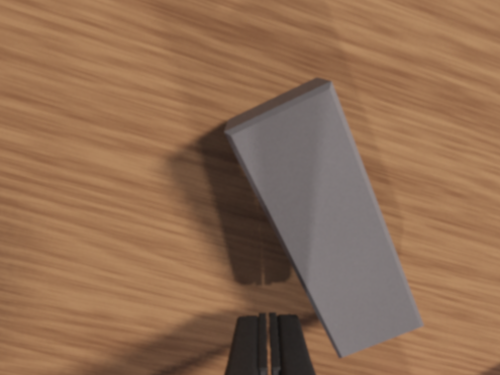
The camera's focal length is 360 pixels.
**Question:** If I wanted my jaws lined up with the point at column 418, row 208, how far would I slide sideways? Answer in a sentence.
**Answer:** Lining my fingers up with the point at column 418, row 208 takes a sideways move of 44 millimetres right.

**Question:** In your own frame, how far and which ways do you need to move to touch the block seen at column 325, row 214? Answer in a sentence.
**Answer:** Along the gripper's own axes, the block seen at column 325, row 214 is offset from the fingertips by 13 millimetres right, 39 millimetres up and 9 millimetres back.

**Question:** What lateral offset separates the point at column 381, row 354 from the gripper's fingertips? Answer in a sentence.
**Answer:** The lateral move that lines the hand up with the point at column 381, row 354 is 39 millimetres right.

**Question:** Figure out if the end effector must move up or down in its own image frame to point at the point at column 381, row 354. Answer in a sentence.
**Answer:** Per the wrist feed, pointing the jaws at the point at column 381, row 354 needs a move down.

**Question:** depth of the point at column 381, row 354
Answer in a sentence.
**Answer:** From the viewpoint of this photo, the point at column 381, row 354 is 122 millimetres away.

